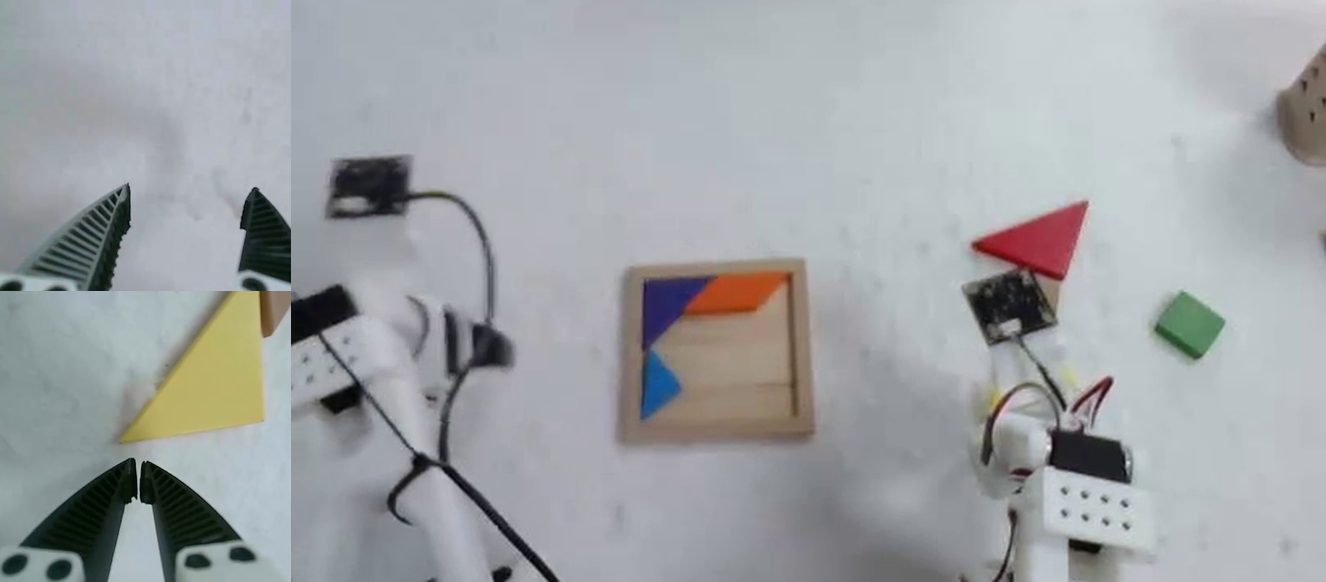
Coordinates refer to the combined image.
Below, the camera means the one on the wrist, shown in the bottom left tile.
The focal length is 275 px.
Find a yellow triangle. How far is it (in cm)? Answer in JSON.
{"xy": [220, 382], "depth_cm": 13.6}
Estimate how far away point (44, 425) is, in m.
0.131
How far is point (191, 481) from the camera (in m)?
0.146
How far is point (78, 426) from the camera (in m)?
0.133
